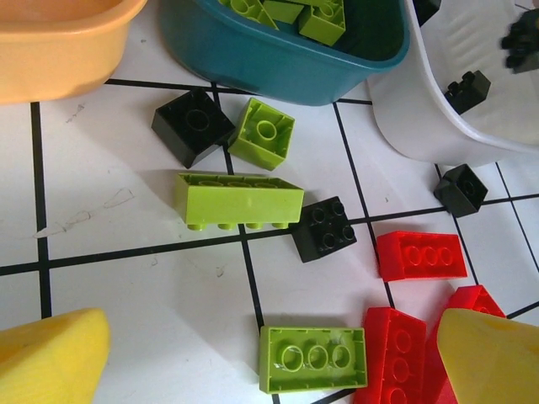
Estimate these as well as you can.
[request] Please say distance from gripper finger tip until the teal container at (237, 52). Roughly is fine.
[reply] Around 6 in to the teal container at (237, 52).
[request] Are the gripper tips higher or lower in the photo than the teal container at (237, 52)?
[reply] The gripper tips are lower in the photo.
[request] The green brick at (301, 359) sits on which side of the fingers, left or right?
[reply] Right for the green brick at (301, 359).
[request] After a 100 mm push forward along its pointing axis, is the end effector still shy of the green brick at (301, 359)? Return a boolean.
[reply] false
